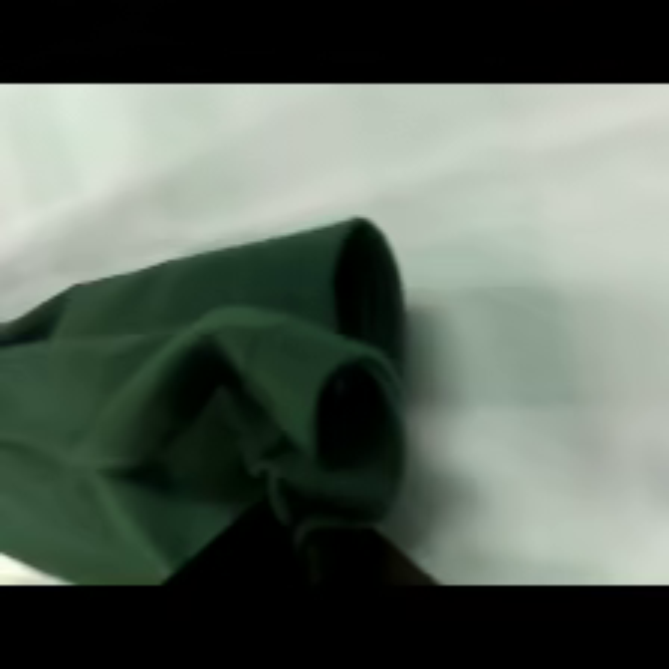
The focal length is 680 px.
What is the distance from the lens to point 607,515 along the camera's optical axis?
156mm

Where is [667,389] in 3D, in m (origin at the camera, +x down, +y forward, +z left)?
(0.004, 0.140, -0.077)

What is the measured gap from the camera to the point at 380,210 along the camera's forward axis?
0.559 feet

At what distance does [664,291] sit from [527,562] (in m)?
0.076

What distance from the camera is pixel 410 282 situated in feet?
0.560

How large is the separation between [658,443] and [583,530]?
1.14 inches

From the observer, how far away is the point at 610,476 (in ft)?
0.501

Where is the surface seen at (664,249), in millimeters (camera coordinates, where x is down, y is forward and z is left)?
(-24, 133, -72)

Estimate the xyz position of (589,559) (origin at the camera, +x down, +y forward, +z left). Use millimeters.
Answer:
(45, 162, -71)

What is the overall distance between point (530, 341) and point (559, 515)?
4.3cm

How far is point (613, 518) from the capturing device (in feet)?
0.509

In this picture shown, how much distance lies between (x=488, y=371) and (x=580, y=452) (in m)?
0.027

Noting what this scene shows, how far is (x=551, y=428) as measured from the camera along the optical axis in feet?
0.520

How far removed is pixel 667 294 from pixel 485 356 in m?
0.042

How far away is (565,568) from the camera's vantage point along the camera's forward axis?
0.167 meters

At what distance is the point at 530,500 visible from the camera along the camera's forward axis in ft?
0.551

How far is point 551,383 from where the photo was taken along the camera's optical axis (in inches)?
6.11
